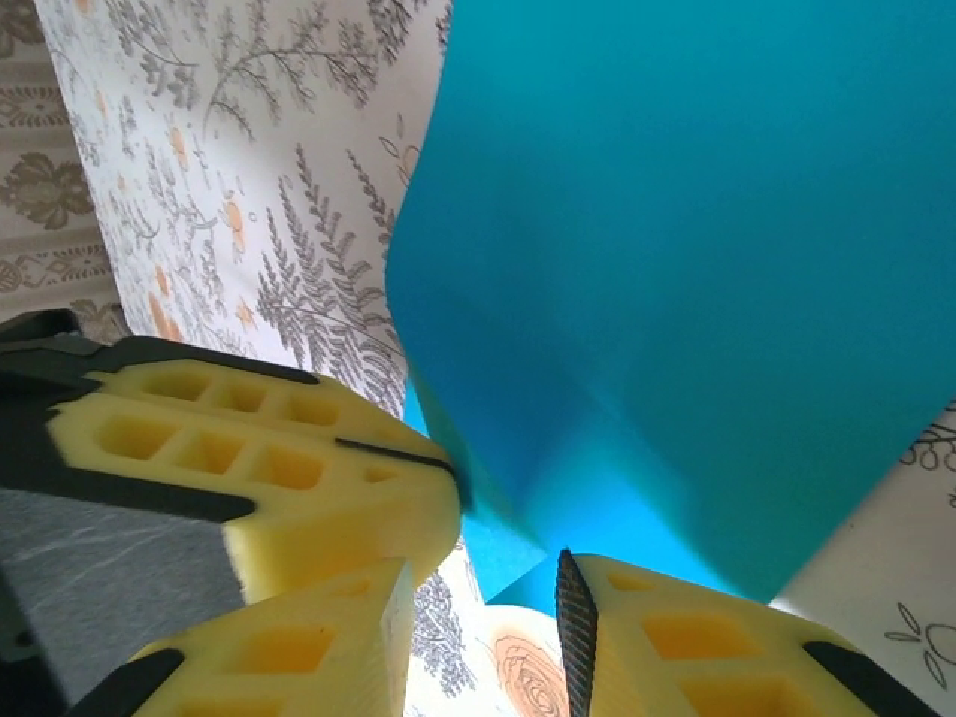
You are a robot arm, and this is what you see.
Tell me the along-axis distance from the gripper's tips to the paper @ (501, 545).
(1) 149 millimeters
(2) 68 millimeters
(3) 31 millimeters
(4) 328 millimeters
3
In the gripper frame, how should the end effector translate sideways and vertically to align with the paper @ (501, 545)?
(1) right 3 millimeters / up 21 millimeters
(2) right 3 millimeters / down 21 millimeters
2
